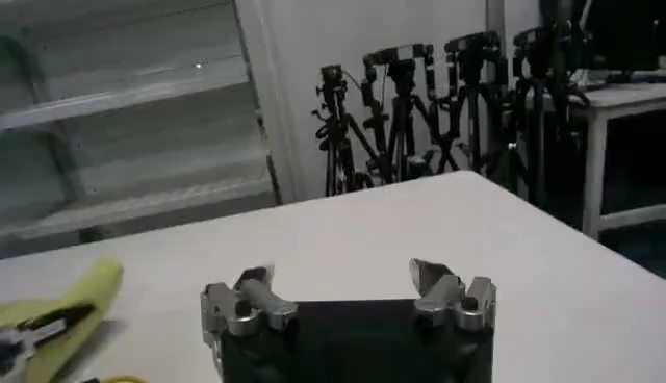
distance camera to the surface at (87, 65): 138cm
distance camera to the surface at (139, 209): 116cm
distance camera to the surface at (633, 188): 143cm
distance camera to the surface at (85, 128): 142cm
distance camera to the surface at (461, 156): 152cm
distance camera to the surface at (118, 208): 120cm
